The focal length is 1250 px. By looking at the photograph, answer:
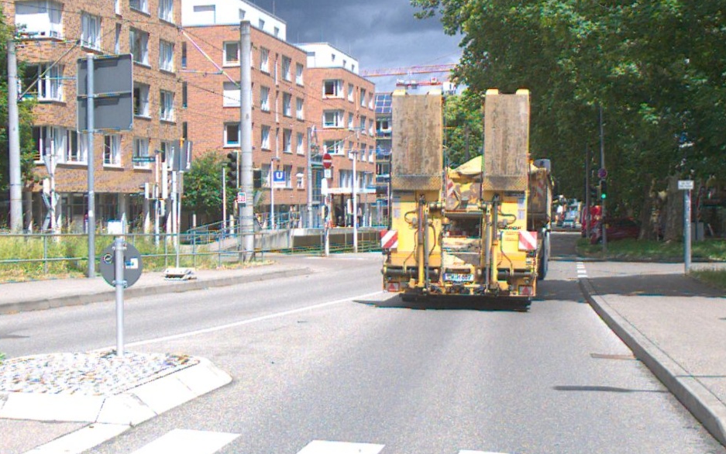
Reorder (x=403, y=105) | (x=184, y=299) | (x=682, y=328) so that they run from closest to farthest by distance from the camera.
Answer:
(x=682, y=328)
(x=403, y=105)
(x=184, y=299)

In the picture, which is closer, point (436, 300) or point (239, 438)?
point (239, 438)

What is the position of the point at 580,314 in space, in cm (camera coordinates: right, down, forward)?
(348, 134, 2037)

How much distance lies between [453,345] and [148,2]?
57157mm

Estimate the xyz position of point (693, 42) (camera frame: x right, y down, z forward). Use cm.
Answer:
(587, -314, 2272)

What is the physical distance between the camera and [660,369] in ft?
42.4

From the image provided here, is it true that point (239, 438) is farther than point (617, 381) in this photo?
No

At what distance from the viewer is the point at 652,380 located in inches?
488

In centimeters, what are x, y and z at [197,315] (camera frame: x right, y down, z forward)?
(-254, 130, 1908)

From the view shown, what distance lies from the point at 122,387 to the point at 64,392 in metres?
0.45

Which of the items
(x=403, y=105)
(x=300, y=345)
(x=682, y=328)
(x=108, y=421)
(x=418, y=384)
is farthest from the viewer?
(x=403, y=105)

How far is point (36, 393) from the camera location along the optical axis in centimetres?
948

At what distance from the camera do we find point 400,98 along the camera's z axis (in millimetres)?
20571

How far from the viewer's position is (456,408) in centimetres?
1027

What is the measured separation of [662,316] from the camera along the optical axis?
59.3 ft

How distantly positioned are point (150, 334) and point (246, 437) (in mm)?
7649

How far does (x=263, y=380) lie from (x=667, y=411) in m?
3.64

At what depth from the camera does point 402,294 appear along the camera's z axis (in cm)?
2101

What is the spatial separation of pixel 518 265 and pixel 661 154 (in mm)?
6439

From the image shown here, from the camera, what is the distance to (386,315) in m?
19.7

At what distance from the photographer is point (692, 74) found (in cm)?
2372

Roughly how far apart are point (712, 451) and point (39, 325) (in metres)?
10.8

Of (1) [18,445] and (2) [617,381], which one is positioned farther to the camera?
(2) [617,381]
